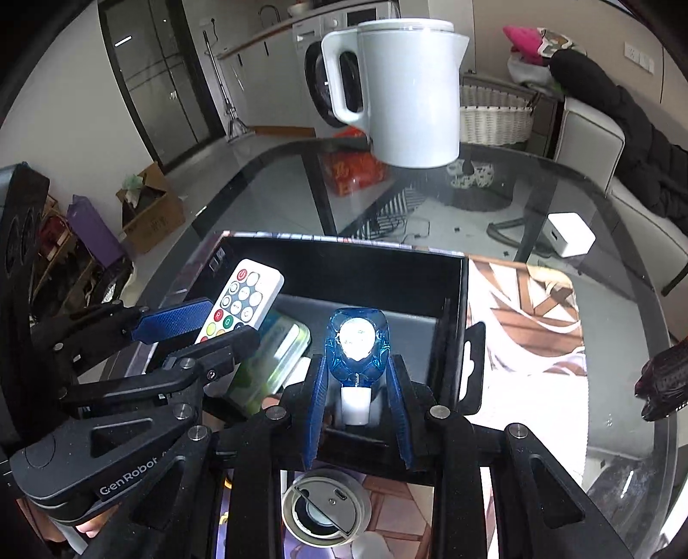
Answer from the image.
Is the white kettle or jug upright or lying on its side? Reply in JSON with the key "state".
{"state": "upright"}
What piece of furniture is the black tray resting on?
a glass table
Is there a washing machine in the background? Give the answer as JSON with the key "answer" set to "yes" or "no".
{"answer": "yes"}
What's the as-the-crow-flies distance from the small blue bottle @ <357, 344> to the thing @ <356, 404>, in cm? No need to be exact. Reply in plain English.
The small blue bottle @ <357, 344> and the thing @ <356, 404> are 3 centimeters apart.
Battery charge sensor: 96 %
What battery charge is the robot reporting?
96 %
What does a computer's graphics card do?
It produces the images that are shown on the screen.
